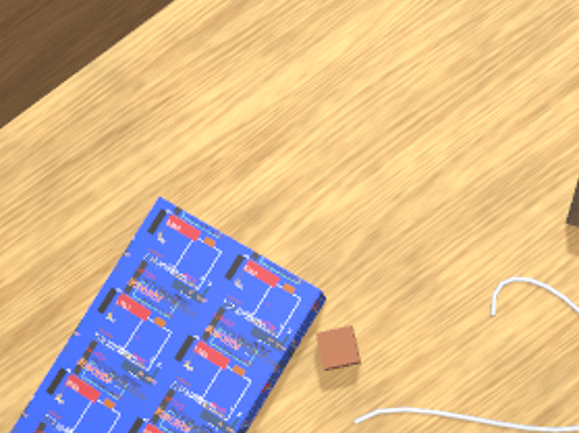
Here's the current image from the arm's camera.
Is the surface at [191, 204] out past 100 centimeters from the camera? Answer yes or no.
No

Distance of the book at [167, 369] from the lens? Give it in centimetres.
42 centimeters

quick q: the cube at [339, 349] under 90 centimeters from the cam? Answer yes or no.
Yes

